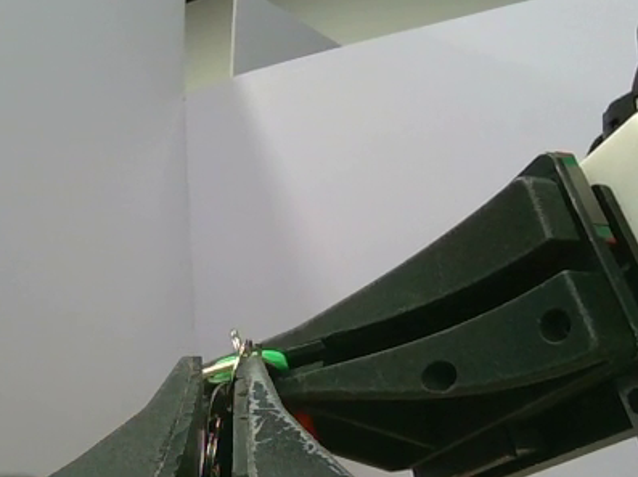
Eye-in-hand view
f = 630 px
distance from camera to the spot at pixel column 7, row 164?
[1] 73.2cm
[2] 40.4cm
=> [1]
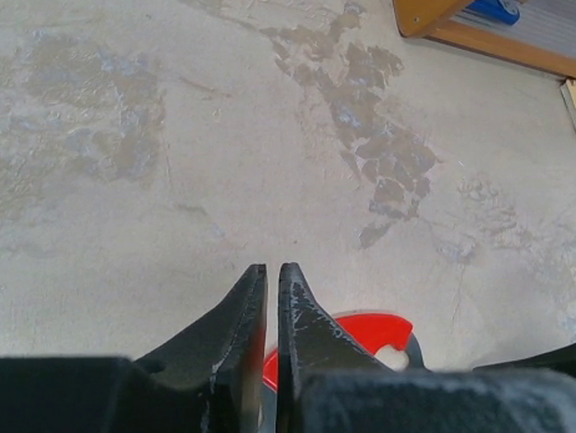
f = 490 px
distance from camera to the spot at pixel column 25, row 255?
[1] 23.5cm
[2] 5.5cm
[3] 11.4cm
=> [1]
